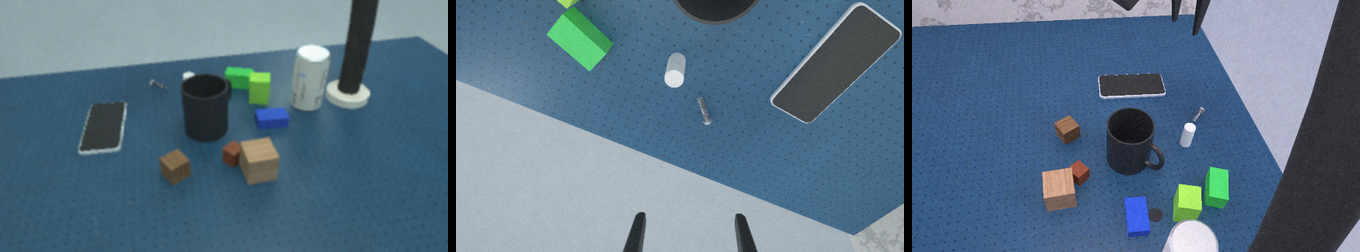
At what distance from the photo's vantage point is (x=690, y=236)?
1.986m

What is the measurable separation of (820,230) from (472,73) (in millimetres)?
2024

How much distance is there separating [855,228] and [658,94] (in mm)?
476

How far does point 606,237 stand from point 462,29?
76.33 inches

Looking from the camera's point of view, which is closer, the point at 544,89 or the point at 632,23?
the point at 632,23

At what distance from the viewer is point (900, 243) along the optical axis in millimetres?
492

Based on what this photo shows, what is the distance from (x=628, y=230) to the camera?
1.982 metres

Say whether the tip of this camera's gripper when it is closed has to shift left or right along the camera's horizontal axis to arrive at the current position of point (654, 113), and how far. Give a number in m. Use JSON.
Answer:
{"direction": "left", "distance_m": 0.043}

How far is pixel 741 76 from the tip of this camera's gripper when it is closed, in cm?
29.7

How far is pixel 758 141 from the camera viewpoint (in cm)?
45.1

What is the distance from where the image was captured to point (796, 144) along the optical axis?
0.449 m

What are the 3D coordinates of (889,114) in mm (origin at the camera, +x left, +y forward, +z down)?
(-299, 408, -15)

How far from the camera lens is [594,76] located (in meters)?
0.400

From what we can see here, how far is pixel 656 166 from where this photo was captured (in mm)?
1603

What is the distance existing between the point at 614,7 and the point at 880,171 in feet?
1.575

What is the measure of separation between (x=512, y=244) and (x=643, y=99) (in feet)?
7.702

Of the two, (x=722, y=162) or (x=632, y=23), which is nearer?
(x=632, y=23)

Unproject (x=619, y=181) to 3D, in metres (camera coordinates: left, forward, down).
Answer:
(0.359, 1.693, 0.326)

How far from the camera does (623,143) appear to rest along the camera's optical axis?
470 mm

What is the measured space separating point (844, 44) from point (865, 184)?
27.5 centimetres

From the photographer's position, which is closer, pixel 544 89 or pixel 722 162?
pixel 544 89

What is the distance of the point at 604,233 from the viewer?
202.1 cm

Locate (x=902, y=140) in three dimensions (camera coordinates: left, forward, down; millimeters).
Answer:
(-337, 432, 22)

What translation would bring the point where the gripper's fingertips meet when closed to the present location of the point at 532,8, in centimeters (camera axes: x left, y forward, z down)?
(18.5, 23.0, -18.3)
